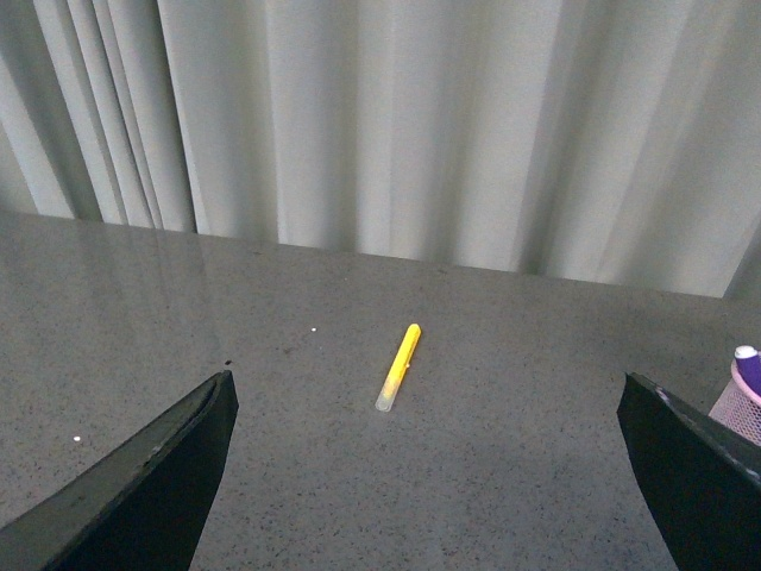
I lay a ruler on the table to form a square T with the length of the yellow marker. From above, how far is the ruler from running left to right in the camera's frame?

16 deg.

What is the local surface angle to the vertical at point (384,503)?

90 deg.

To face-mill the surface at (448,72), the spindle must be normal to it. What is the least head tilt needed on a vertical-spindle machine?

86 deg.

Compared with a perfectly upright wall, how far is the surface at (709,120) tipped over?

6 deg.

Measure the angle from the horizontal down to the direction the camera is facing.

30 deg.

